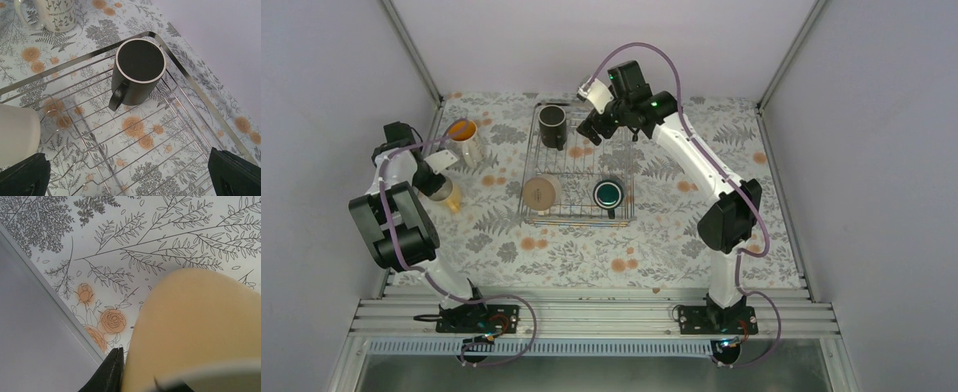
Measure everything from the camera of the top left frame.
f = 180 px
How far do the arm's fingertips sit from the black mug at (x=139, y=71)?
Approximately 19.1 cm.
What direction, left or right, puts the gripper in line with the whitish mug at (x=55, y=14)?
Confirmed: left.
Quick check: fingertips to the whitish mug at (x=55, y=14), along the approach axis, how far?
About 35.0 cm along the axis.
